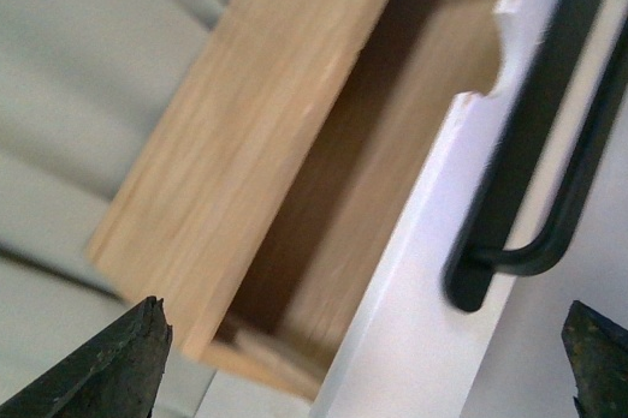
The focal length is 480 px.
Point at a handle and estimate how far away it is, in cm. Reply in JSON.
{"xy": [484, 256], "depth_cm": 18.7}
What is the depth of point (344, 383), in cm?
16.5
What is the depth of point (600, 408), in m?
0.088
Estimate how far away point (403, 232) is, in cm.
17.7
